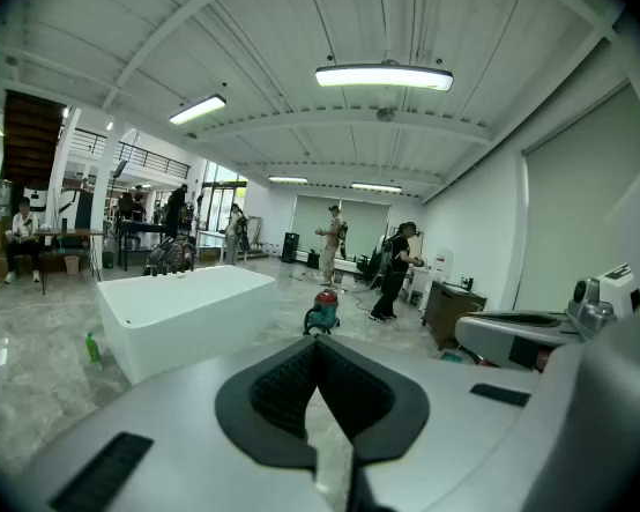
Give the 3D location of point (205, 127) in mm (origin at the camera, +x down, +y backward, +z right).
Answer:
(-2543, -2591, -2271)

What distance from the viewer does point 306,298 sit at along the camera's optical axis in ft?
10.06

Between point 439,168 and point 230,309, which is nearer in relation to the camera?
point 230,309

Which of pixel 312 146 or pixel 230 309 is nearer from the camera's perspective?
pixel 230 309

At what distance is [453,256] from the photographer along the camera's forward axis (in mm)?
2956

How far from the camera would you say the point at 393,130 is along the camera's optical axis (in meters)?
2.28

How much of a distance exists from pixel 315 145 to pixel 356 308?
10.758ft

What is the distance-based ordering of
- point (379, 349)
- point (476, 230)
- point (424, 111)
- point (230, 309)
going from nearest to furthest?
point (379, 349)
point (230, 309)
point (424, 111)
point (476, 230)

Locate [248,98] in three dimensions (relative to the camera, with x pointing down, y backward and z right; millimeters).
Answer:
(-2299, -1909, -1030)

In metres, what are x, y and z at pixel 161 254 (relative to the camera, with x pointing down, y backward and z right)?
(-0.006, -2.086, -2.393)

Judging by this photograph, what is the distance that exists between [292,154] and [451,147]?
3257mm

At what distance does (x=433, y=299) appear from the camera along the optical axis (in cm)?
254.2

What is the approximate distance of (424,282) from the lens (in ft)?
11.87

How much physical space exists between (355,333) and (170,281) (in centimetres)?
215.4

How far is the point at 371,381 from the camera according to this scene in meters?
0.06

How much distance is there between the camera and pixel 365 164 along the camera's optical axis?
375.7cm

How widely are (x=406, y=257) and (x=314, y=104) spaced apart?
2579 millimetres

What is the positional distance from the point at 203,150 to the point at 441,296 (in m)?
5.59

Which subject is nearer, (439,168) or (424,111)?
(424,111)

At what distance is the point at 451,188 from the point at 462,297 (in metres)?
2.82

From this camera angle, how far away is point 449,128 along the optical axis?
1.66 meters

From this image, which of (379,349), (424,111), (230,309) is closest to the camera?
(379,349)

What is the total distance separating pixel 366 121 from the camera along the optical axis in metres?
1.98
